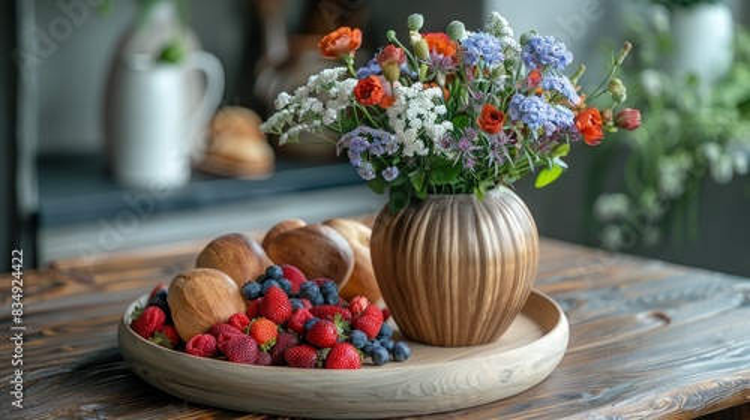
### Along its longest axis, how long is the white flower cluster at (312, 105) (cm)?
It comes to about 9 cm.

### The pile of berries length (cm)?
24 cm end to end.

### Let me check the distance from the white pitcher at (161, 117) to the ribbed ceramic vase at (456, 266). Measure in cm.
Estimated: 136 cm.

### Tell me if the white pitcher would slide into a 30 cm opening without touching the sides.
Yes.

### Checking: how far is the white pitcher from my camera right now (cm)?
Roughly 278 cm from the viewpoint.

